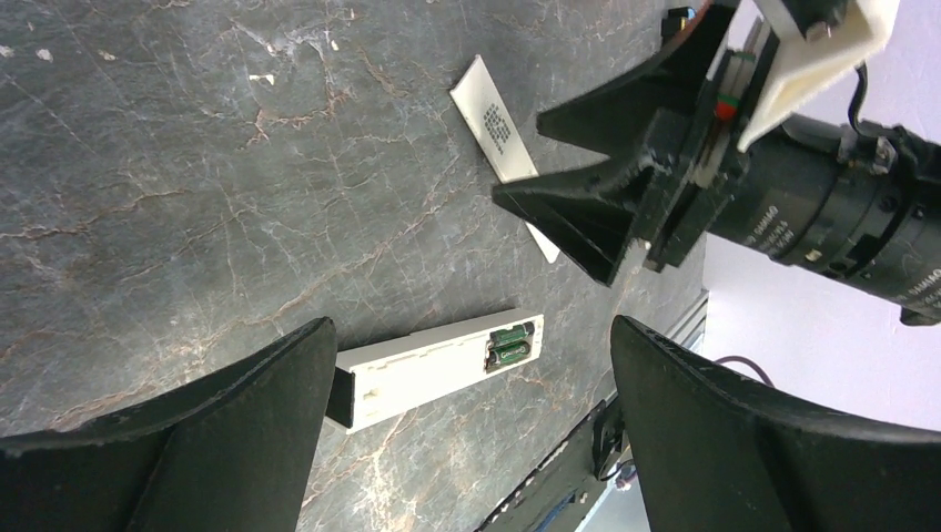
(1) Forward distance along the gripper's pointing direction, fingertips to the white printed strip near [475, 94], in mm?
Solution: 148 mm
